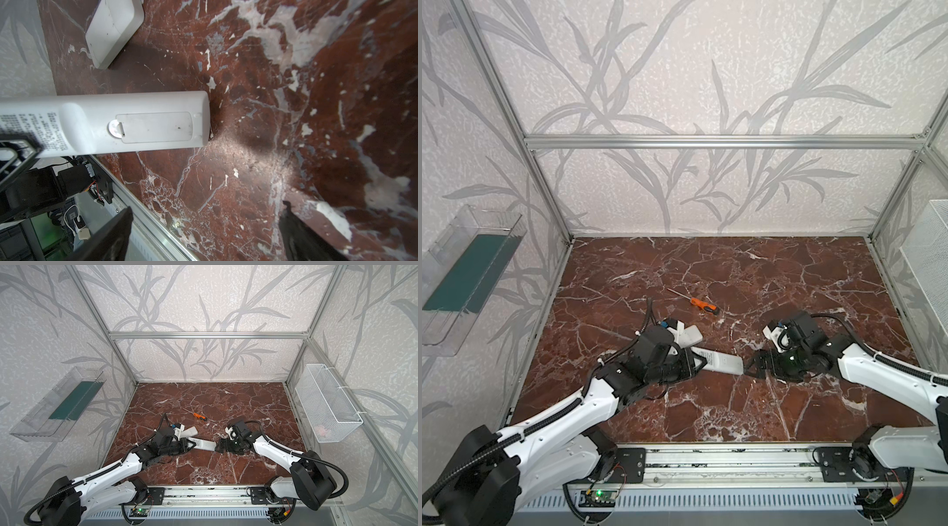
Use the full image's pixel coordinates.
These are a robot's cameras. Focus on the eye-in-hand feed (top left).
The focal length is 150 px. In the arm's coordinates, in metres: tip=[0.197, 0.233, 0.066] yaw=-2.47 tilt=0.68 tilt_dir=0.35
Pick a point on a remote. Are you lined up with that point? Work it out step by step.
Remote: pixel (135, 122)
Going straight down, the gripper lands at: (239, 174)
Offset right in the picture ~ -0.066 m
Offset up in the picture ~ 0.049 m
Picture right, in the arm's axes = (cos(yaw), sin(yaw)) = (cos(-2.47), sin(-2.47)) = (-0.783, -0.622)
Picture up, in the arm's axes = (-sin(yaw), cos(yaw)) = (0.622, -0.783)
Move = offset right * picture right + offset up * picture up = -0.066 * (-0.783, -0.622) + 0.049 * (0.622, -0.783) = (0.082, 0.003) m
Target = tip + move = (0.197, 0.233) + (0.082, 0.003) = (0.279, 0.236) m
Length of the move = sqrt(0.082**2 + 0.003**2) = 0.082 m
Lined up (within 0.02 m)? 0.082 >= 0.02, so no
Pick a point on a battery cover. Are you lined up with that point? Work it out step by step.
Battery cover: pixel (153, 128)
Going straight down, the gripper lands at: (239, 174)
Offset right in the picture ~ -0.056 m
Offset up in the picture ~ 0.045 m
Picture right, in the arm's axes = (cos(yaw), sin(yaw)) = (cos(-2.47), sin(-2.47)) = (-0.783, -0.622)
Picture up, in the arm's axes = (-sin(yaw), cos(yaw)) = (0.622, -0.783)
Move = offset right * picture right + offset up * picture up = -0.056 * (-0.783, -0.622) + 0.045 * (0.622, -0.783) = (0.072, 0.000) m
Target = tip + move = (0.197, 0.233) + (0.072, 0.000) = (0.269, 0.233) m
Length of the move = sqrt(0.072**2 + 0.000**2) = 0.072 m
Lined up (within 0.02 m)? 0.072 >= 0.02, so no
